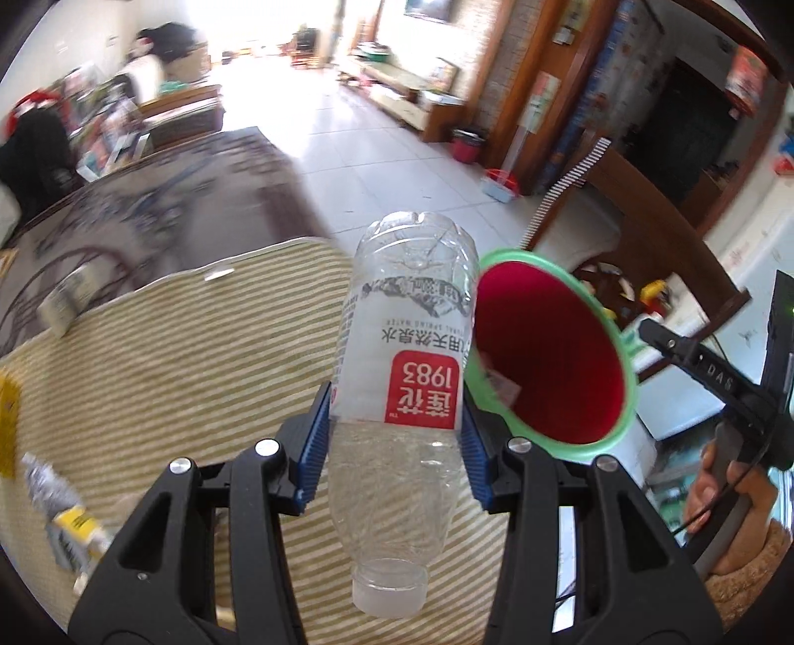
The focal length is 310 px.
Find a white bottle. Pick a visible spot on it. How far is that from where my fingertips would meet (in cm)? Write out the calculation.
Where the fingertips would meet: pixel (394, 391), depth ≈ 13.1 cm
White bottle: pixel (395, 473), depth ≈ 9.3 cm
Ahead = object depth − fingertip depth = 9.3 − 13.1 = -3.8 cm
Right of the fingertips ≈ 0.1 cm
Down from the fingertips ≈ 2.0 cm
Distance = √(ahead² + right² + down²) = √((-3.8)² + 0.1² + 2.0²) = 4.3 cm
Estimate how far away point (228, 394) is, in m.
0.23
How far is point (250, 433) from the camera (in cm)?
22.1
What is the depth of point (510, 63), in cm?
153.7
